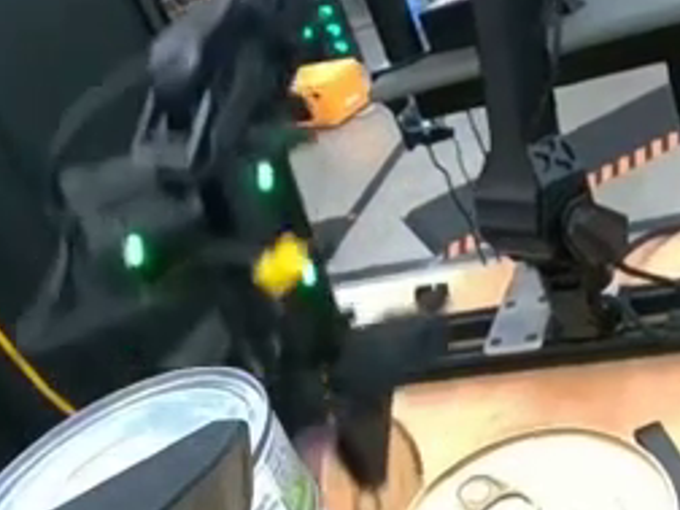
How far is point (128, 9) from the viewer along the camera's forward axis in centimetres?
179.9

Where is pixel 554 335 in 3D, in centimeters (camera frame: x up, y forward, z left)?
(-6.7, 70.2, -17.6)

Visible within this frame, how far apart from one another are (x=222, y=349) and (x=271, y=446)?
0.284 metres

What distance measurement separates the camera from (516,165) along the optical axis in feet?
2.036

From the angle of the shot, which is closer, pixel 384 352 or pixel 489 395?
pixel 384 352

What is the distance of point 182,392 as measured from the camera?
23.3cm

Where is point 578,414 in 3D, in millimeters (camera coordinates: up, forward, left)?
(-120, 639, -180)

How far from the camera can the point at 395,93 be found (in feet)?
3.355

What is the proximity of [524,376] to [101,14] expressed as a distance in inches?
53.28

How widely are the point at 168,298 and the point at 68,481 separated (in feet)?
0.810

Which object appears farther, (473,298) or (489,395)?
(473,298)

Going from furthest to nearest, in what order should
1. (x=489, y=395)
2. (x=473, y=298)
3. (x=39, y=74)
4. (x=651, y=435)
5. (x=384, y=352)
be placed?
(x=39, y=74) > (x=473, y=298) > (x=489, y=395) > (x=651, y=435) > (x=384, y=352)

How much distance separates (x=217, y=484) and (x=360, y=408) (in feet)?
1.303

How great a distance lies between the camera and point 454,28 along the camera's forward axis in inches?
39.52

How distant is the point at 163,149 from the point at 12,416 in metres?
1.647

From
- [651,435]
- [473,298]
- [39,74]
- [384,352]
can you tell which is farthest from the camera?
[39,74]

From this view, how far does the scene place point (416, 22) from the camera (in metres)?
1.010

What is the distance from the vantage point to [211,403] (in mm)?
223

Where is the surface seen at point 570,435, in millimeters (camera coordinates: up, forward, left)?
(-57, 269, -73)

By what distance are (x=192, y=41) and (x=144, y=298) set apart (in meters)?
0.136

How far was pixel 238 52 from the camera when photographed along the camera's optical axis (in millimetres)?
473

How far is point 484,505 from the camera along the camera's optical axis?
259mm
